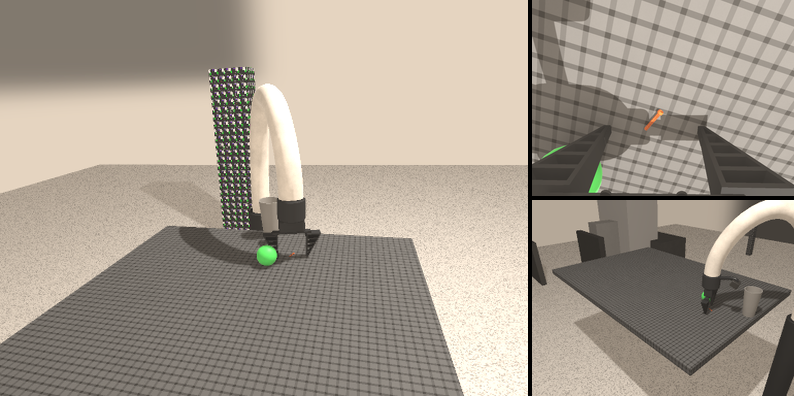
<question>Quick one: depth of the bolt at (654,119)?
A. 14.7 centimeters
B. 40.2 centimeters
C. 24.3 centimeters</question>
<answer>A</answer>
<question>The point at (720,26) — depth?
A. 7.9 centimeters
B. 12.1 centimeters
C. 18.6 centimeters</question>
<answer>B</answer>
<question>Find the depth of the point at (793,134).
A. 10.6 centimeters
B. 15.3 centimeters
C. 22.2 centimeters</question>
<answer>B</answer>
<question>What's the depth of the point at (679,188) in this frame?
A. 12.3 centimeters
B. 18.2 centimeters</question>
<answer>B</answer>
<question>Using depth, how far is the point at (793,134) from the point at (574,35)?
A. 11.6 centimeters
B. 7.3 centimeters
C. 29.3 centimeters
D. 18.4 centimeters</question>
<answer>D</answer>
<question>Guess how far the point at (621,26) is from the lens.
A. 6.3 centimeters
B. 12.3 centimeters</question>
<answer>B</answer>
